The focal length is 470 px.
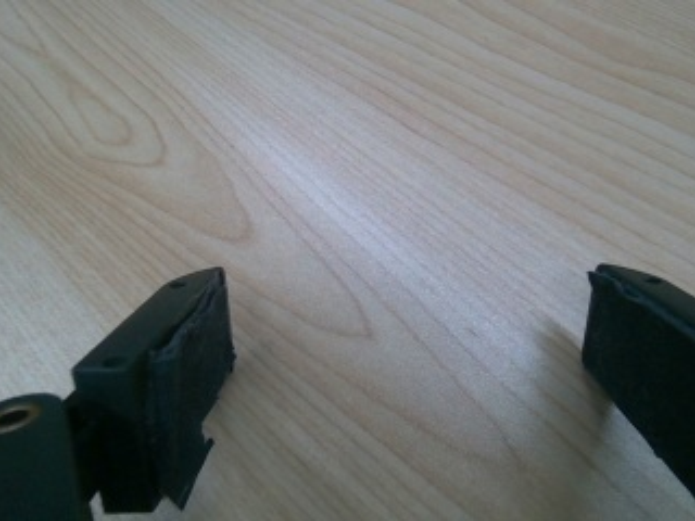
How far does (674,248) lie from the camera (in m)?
0.120

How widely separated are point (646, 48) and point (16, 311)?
8.08 inches

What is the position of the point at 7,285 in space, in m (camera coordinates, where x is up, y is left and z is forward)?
(-0.006, 0.084, 0.120)

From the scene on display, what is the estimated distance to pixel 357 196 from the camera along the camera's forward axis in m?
0.131

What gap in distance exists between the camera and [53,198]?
0.133 meters

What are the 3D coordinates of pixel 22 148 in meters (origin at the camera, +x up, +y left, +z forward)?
(0.033, 0.095, 0.142)

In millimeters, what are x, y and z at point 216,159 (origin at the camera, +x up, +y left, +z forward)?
(29, 38, 138)

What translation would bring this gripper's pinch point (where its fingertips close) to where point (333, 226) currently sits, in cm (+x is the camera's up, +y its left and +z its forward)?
(1.5, 1.8, 1.4)

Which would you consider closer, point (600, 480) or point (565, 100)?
point (600, 480)

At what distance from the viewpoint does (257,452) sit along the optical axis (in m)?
0.100

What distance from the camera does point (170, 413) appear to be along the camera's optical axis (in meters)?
0.065

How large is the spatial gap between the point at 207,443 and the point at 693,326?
0.294 ft

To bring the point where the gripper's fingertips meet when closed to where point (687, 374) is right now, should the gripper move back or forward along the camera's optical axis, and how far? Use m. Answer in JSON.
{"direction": "back", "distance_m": 0.049}

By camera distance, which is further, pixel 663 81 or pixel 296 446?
pixel 663 81

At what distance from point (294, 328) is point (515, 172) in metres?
0.076

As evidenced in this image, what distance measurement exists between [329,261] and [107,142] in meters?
0.078

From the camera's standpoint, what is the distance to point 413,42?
0.528ft

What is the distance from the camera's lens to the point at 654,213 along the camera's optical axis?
0.125 m

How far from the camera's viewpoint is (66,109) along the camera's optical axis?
149 millimetres

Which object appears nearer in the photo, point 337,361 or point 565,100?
point 337,361

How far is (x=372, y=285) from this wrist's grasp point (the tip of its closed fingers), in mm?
9

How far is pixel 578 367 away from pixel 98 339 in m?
0.111

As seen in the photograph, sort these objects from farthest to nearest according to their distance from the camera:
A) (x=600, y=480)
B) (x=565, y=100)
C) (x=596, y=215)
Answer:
(x=565, y=100)
(x=596, y=215)
(x=600, y=480)

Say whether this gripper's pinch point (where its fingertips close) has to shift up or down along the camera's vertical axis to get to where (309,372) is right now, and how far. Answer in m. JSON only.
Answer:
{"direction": "down", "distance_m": 0.019}

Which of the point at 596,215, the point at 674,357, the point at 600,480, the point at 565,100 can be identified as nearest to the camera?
the point at 674,357

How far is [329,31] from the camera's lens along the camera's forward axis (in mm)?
164

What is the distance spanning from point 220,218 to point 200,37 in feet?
0.251
